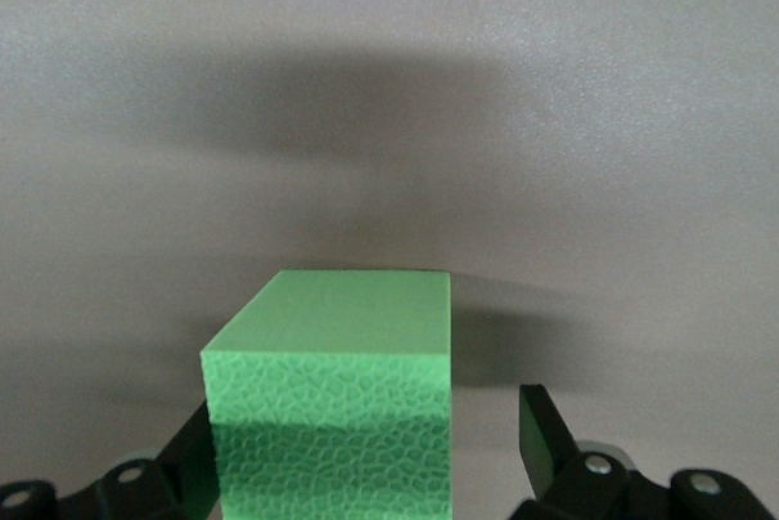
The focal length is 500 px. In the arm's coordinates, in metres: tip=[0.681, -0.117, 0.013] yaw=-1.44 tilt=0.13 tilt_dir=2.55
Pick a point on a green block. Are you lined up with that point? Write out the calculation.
Green block: pixel (336, 418)
Where the gripper would land: (381, 394)
Offset right in the picture: about -0.004 m
Offset up in the picture: about 0.020 m (as if seen from straight overhead; perspective puts the point's pixel below the landing spot)
Picture right, in the arm's axes = (cos(yaw), sin(yaw)) = (cos(-1.44), sin(-1.44)) = (0.130, -0.991)
Picture up, in the arm's axes = (-sin(yaw), cos(yaw)) = (0.991, 0.130)
Move = offset right * picture right + offset up * picture up = -0.004 * (0.130, -0.991) + 0.020 * (0.991, 0.130) = (0.019, 0.007) m
New position = tip + move = (0.681, -0.117) + (0.019, 0.007) = (0.700, -0.110) m
Length of the move = sqrt(0.019^2 + 0.007^2) = 0.02025 m
Lined up (within 0.02 m)? 0.02025 >= 0.02, so no
